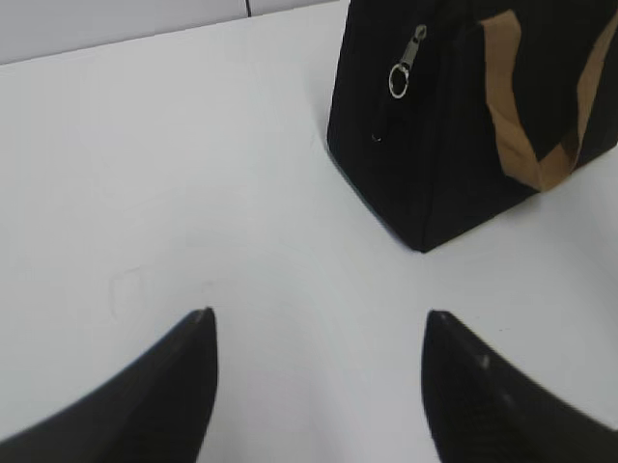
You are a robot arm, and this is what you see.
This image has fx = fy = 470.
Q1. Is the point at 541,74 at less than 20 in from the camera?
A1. yes

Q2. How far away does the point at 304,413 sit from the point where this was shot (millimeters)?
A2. around 338 mm

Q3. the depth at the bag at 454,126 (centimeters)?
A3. around 28.6 cm

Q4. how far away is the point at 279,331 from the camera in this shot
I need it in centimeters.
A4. around 37.4 cm

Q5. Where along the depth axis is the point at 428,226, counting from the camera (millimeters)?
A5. around 355 mm

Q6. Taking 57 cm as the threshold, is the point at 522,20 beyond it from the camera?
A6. no

